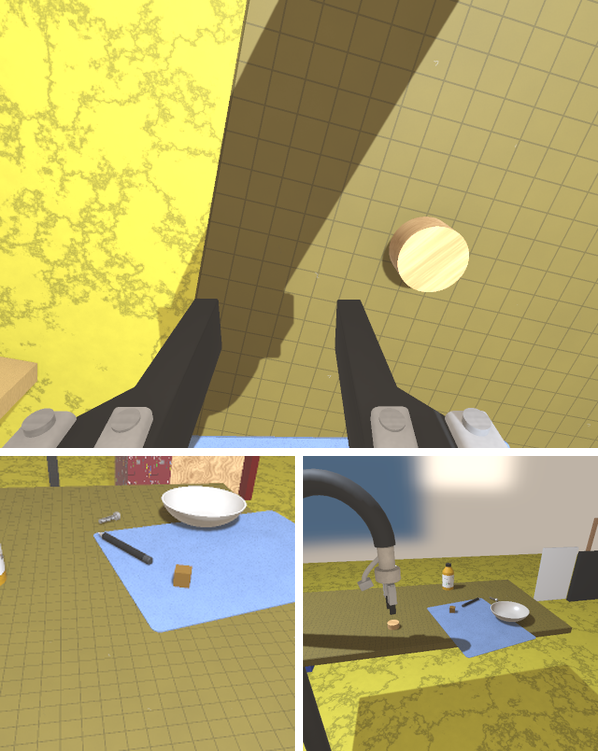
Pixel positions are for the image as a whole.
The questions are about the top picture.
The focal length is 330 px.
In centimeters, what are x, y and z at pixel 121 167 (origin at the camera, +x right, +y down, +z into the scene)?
(-59.7, -19.1, 114.3)

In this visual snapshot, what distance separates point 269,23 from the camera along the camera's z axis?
0.183 metres

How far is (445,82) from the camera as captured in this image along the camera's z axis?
0.630 feet

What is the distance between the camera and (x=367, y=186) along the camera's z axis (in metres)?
0.211

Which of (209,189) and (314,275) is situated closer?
(314,275)

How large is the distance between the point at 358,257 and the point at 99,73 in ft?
3.822

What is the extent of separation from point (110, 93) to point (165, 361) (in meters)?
1.226

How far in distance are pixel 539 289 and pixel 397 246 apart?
0.118 m

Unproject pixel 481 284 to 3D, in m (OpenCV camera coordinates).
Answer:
(0.128, 0.043, 0.233)

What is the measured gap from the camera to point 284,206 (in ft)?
0.704

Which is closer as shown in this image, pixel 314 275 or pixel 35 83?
pixel 314 275

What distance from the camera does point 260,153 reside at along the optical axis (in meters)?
0.204

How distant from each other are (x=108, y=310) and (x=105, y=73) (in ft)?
2.801

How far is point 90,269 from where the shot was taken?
1.261m

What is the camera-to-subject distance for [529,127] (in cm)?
20.0

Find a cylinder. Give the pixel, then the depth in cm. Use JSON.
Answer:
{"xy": [428, 254], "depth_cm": 20.4}

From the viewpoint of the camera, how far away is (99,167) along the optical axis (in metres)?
1.143
